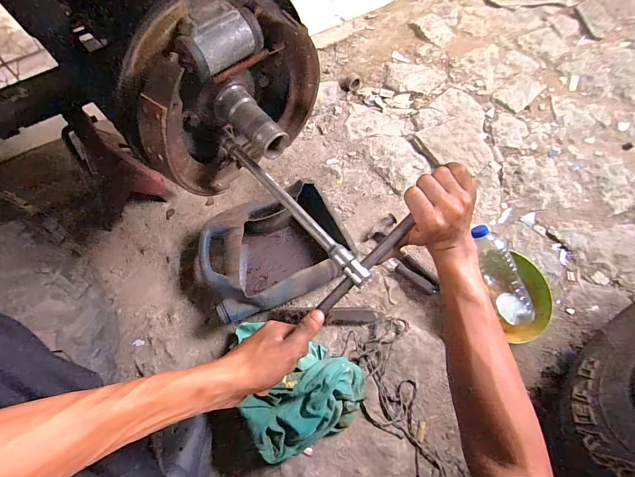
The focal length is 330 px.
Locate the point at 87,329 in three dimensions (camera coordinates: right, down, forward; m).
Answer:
(-0.361, 0.143, 0.512)

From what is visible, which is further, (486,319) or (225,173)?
(225,173)

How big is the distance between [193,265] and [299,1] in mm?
1001

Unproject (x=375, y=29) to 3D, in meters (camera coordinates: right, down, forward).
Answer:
(0.201, -0.719, 1.123)

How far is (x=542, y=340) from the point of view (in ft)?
2.258

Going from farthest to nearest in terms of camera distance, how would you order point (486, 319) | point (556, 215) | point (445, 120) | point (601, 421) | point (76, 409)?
point (445, 120) → point (556, 215) → point (601, 421) → point (486, 319) → point (76, 409)

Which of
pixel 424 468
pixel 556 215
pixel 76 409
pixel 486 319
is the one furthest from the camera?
pixel 556 215

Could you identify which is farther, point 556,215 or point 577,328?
point 556,215

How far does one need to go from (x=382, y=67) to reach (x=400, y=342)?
866 millimetres

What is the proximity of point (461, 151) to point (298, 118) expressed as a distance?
0.562 m

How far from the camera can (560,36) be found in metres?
1.119

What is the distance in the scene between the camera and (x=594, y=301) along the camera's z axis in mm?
739

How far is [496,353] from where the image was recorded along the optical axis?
35.7 centimetres

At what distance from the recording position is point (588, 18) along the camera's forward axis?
1.186 metres

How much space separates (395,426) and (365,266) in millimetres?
419

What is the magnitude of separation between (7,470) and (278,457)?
39.4 cm

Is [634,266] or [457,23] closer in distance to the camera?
[634,266]

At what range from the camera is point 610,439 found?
15.96 inches

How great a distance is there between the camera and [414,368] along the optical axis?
0.659m

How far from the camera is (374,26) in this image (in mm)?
1129

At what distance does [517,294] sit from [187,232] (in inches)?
28.85

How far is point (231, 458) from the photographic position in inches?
22.77

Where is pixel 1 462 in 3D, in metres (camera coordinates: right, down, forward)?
(-0.212, 0.150, 0.218)
